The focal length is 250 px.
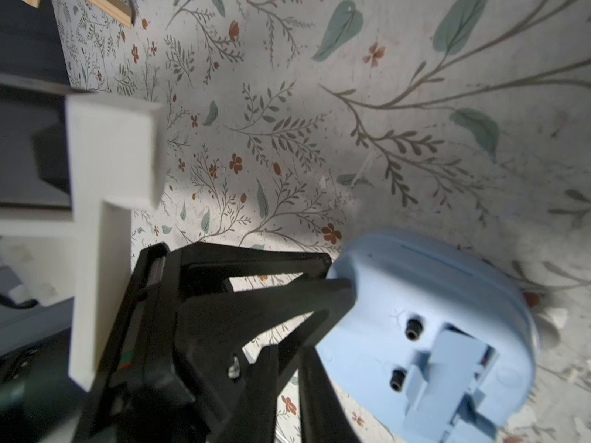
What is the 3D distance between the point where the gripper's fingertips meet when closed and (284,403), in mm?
206

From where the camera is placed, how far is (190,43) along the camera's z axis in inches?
8.59

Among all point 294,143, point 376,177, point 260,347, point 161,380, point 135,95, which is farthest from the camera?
point 135,95

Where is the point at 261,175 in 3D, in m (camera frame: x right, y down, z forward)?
(-0.029, -0.036, 0.203)

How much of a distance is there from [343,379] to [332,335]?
0.03 m

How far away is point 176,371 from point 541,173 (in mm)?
158

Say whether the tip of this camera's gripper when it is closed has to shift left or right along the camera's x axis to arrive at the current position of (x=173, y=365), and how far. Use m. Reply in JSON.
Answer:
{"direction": "left", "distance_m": 0.039}

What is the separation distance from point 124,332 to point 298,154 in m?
0.14

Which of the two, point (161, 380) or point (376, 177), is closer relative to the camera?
point (161, 380)

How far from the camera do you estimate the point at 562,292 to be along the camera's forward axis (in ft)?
0.36

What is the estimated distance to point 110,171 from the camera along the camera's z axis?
0.227 ft

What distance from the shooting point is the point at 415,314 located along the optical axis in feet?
0.36

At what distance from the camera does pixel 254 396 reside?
0.226 feet

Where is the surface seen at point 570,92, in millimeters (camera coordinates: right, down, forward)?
(104, -46, 95)

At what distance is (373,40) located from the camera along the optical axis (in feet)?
0.43

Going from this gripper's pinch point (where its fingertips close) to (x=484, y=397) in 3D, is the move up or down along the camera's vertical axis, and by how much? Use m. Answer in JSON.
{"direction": "down", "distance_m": 0.019}

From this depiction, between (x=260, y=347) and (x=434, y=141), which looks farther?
(x=260, y=347)

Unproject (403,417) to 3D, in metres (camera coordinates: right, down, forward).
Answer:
(0.054, 0.092, 0.128)

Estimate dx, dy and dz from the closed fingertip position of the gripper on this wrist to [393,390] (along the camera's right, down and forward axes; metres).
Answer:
(0.050, 0.029, 0.030)

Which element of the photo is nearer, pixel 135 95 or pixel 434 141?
pixel 434 141

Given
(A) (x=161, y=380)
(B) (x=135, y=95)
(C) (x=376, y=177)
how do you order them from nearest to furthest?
(A) (x=161, y=380)
(C) (x=376, y=177)
(B) (x=135, y=95)

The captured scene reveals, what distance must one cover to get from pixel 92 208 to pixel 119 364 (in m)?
0.06

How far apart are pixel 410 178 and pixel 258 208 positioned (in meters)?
0.12

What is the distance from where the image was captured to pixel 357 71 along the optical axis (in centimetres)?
13.9

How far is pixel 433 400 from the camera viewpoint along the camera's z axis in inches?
4.58

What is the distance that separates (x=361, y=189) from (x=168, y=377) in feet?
0.42

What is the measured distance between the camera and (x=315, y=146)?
0.17 meters
